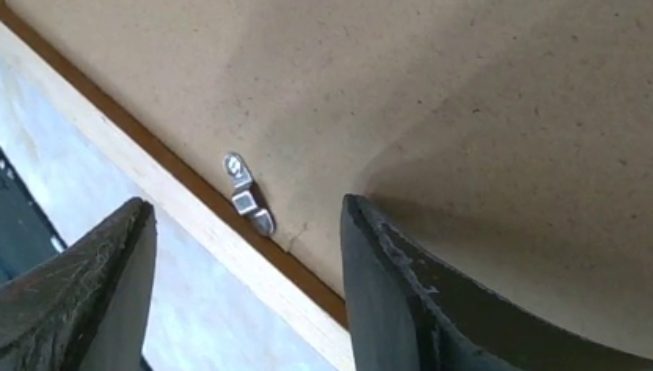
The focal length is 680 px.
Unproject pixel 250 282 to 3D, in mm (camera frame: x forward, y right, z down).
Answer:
(183, -21, 25)

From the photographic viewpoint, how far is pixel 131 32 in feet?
0.588

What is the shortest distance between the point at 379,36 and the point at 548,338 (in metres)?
0.072

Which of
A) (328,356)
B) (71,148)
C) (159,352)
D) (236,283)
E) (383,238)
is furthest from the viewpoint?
(159,352)

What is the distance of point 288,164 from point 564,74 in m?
0.070

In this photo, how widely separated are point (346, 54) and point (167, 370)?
0.184 metres

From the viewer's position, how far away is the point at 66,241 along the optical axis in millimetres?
288

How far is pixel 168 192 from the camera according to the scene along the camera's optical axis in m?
0.187

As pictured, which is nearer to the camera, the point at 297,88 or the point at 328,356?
the point at 297,88

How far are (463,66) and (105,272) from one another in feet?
0.237

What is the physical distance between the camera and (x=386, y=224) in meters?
0.128

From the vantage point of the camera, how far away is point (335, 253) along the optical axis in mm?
167

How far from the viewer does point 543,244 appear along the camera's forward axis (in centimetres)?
13.2

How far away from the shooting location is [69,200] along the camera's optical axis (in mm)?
270

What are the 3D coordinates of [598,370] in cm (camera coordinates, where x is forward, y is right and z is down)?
(6.8, 2.5, 1.7)

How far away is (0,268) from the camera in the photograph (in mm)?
335

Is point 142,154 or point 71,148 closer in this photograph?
point 142,154

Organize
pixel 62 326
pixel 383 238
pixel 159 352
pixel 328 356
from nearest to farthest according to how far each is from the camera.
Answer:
pixel 62 326 < pixel 383 238 < pixel 328 356 < pixel 159 352

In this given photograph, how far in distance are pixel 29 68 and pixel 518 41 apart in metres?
0.158

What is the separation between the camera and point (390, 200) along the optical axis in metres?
0.149

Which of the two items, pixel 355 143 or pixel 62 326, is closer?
pixel 62 326

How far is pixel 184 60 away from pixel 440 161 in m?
0.073

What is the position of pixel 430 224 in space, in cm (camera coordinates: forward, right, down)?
(14.5, 2.1, 0.8)
